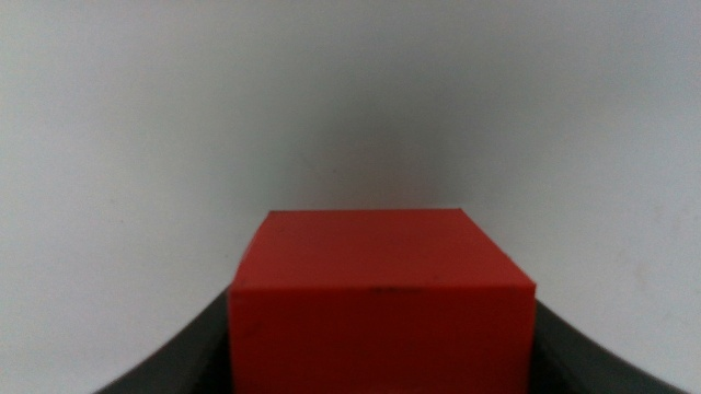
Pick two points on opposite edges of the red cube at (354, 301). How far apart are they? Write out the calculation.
Actual size ~ 5.1 cm
Endpoints: (228, 301), (535, 301)
Apparent size = 535 - 228 = 307 px
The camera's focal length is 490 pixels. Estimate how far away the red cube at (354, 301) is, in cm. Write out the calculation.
Depth = focal length * actual size / apparent size = 490 * 5.1 / 307 = 8.1 cm
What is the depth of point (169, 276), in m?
0.141
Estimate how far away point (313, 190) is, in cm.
14.0
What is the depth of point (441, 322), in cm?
8.3
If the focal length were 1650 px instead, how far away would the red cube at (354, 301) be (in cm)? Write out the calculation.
Depth = focal length * actual size / apparent size = 1650 * 5.1 / 307 = 27.4 cm
